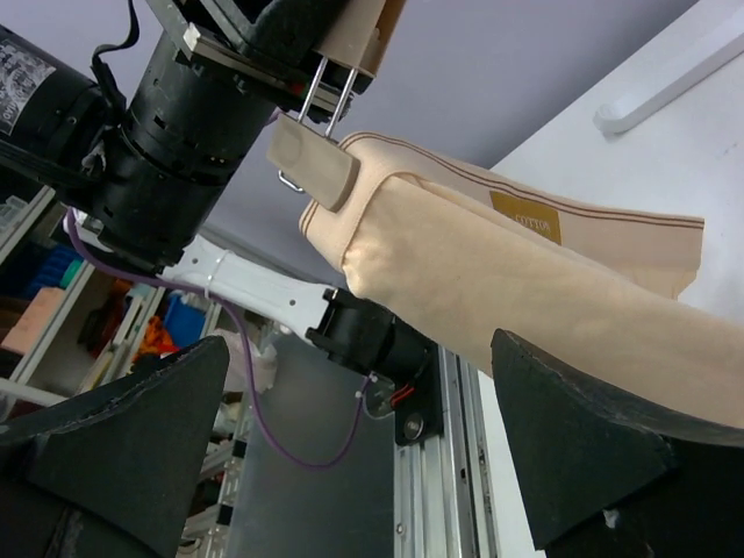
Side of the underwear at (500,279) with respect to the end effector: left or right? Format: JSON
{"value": "right"}
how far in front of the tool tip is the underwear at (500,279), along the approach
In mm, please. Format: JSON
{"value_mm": 10}
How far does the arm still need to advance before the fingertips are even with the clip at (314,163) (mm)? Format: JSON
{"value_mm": 58}
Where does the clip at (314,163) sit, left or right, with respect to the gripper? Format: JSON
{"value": "left"}
